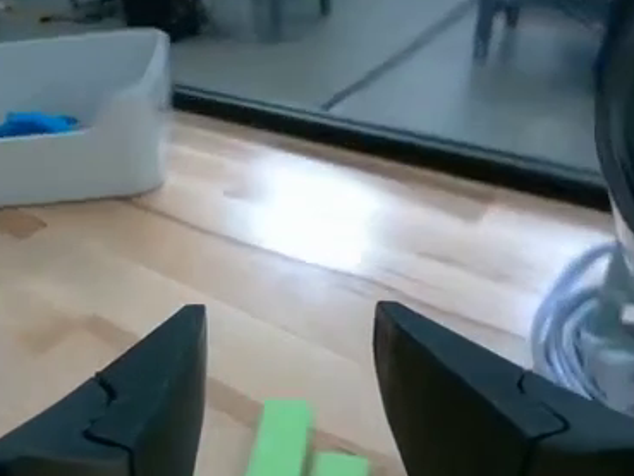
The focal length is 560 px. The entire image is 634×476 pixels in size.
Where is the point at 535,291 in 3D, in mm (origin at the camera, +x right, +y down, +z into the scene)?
(111, 28, 304)

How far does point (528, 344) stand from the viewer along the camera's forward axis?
0.276 m

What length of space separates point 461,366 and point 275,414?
0.164m

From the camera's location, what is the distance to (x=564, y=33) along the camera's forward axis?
3.084m

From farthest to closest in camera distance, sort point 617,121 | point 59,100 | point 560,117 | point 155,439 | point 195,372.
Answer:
1. point 560,117
2. point 59,100
3. point 617,121
4. point 195,372
5. point 155,439

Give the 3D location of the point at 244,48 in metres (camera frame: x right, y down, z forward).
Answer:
(-0.414, -1.069, 3.132)

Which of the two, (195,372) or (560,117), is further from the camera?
(560,117)

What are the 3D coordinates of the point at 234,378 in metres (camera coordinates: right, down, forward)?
(-0.039, 0.066, 0.259)

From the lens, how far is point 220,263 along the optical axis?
1.080 feet

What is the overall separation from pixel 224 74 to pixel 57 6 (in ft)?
6.588

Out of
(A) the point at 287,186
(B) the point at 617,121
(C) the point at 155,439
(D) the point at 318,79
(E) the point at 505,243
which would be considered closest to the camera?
(C) the point at 155,439

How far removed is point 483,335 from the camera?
280mm

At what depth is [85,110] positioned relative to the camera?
48.1cm

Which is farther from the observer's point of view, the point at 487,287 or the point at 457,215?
the point at 457,215

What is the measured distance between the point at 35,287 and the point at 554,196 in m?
0.328

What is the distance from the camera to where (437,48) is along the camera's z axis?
301.6cm

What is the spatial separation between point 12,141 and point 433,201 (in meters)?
0.279

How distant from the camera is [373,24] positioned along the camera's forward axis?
11.055ft

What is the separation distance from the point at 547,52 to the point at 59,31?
2.928 meters

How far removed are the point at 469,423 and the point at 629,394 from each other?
6.71 inches

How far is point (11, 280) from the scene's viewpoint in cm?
31.6

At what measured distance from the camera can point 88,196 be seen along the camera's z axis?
1.251 feet

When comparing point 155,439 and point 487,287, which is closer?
point 155,439
